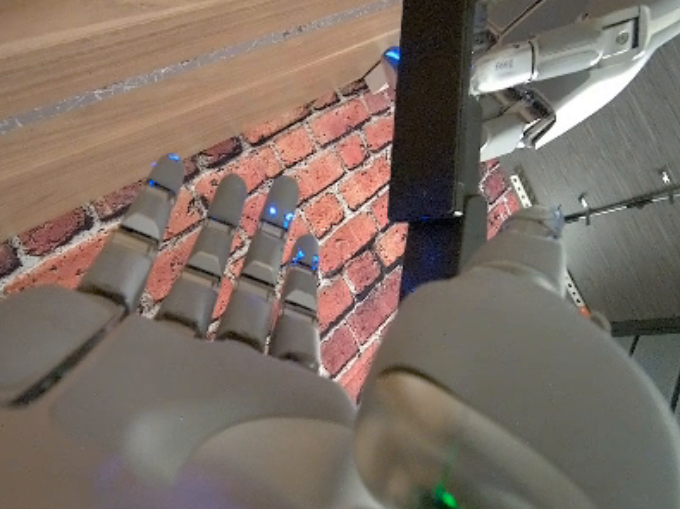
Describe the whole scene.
A grey robot hand fills the lower part of the view, with its fingers over a red brick-patterned surface. A long black object stands out near the top, with a paler robot hand beside it at the upper right. A brown wood-look surface with a shiny strip across it is at the upper left, and a dark grey area is at the right.

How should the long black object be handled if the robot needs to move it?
Grip it firmly by its sides and move it slowly, keeping it clear of the other robot hand.

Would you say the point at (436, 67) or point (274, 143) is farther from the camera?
Point (274, 143).

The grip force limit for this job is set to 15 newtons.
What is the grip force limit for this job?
The grip force limit is 15 newtons.

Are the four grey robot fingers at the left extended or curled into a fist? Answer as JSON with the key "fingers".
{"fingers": "extended"}

